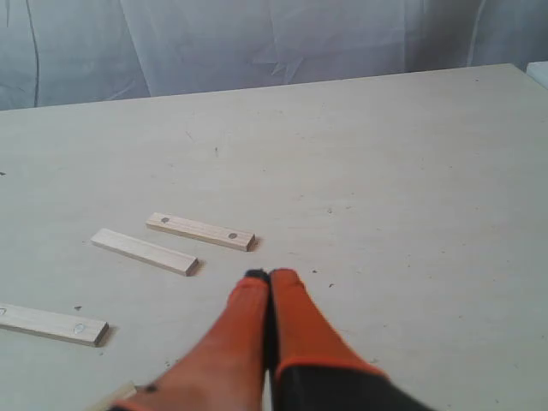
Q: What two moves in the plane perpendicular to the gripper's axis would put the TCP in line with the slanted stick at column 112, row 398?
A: Move 10.2cm left and 15.2cm down.
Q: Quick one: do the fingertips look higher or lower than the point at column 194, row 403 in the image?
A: In the image, the fingertips appear higher than the point at column 194, row 403.
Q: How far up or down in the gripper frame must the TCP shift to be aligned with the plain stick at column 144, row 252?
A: You'd move 11.5cm down.
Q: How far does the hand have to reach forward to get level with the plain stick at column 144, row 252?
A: Roughly 23.6cm.
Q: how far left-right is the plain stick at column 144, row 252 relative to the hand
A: Roughly 11.2cm left.
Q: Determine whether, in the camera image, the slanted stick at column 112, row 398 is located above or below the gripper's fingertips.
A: In the camera image, the slanted stick at column 112, row 398 is below the gripper's fingertips.
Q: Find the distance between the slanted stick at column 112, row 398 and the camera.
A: It's roughly 27.5cm from the lens.
